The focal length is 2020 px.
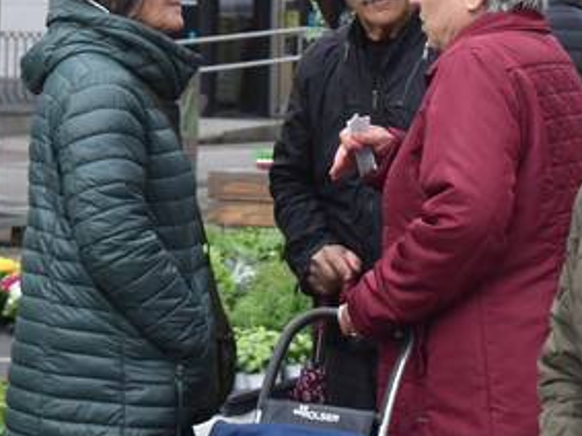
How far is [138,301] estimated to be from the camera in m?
4.38

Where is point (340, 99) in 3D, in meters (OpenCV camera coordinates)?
(0.12, -0.30, 5.04)

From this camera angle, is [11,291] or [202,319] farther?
[11,291]

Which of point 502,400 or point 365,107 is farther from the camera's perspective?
point 365,107

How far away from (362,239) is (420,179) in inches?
32.8

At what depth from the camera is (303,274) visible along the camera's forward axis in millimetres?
4927

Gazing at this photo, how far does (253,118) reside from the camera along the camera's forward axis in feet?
97.1

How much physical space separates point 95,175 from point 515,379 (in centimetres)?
101

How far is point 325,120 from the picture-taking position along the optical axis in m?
5.07

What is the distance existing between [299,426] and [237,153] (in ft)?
71.1

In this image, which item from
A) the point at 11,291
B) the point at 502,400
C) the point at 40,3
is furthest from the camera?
the point at 40,3

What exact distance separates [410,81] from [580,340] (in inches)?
63.1

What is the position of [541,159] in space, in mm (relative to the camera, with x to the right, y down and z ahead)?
(511, -120, 4134)

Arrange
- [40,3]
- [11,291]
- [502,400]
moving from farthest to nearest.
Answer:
[40,3] > [11,291] > [502,400]

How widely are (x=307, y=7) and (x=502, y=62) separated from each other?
85.6 feet

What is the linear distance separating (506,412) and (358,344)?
2.38ft

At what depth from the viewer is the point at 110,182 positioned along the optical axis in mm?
4366

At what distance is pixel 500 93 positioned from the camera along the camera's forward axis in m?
4.07

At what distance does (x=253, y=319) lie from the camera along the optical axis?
27.4ft

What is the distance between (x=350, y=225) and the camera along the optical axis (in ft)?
16.3

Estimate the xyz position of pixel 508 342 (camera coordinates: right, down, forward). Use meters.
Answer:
(0.44, 0.25, 4.07)

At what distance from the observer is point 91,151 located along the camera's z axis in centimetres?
439

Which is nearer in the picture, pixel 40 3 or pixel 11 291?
pixel 11 291
